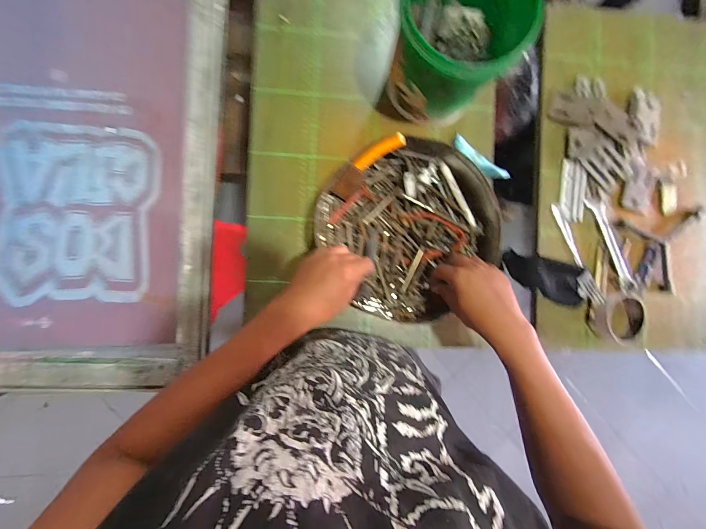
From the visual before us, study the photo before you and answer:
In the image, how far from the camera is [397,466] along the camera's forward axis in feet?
0.820

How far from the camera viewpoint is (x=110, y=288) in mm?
448

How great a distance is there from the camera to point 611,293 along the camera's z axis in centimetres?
50.2

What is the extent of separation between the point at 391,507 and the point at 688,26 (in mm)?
866

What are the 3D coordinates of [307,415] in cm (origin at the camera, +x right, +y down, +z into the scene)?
(-4.2, 13.9, 27.7)

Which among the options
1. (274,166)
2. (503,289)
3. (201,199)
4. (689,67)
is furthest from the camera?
(689,67)

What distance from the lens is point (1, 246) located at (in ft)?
1.438

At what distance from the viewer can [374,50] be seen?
0.494 m

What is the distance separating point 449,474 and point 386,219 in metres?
0.327

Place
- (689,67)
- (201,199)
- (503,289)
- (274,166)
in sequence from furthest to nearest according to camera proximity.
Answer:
(689,67) → (274,166) → (201,199) → (503,289)

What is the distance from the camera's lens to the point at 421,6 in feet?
1.255

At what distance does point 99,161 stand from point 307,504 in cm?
53.7

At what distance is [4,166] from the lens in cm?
43.7

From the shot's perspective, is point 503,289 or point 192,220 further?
point 192,220

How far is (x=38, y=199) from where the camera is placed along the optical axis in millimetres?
445

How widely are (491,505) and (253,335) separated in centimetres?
26.8

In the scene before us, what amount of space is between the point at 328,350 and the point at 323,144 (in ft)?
1.081

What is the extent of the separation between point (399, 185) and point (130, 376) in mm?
485

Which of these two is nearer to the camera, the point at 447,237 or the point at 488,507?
the point at 488,507

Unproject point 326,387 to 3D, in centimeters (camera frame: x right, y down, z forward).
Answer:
(-2.6, 12.3, 30.1)

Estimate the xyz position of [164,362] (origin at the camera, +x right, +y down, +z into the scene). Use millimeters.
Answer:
(-275, 142, 437)

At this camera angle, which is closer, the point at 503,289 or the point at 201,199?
the point at 503,289

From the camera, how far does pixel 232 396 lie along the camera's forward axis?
0.332 m
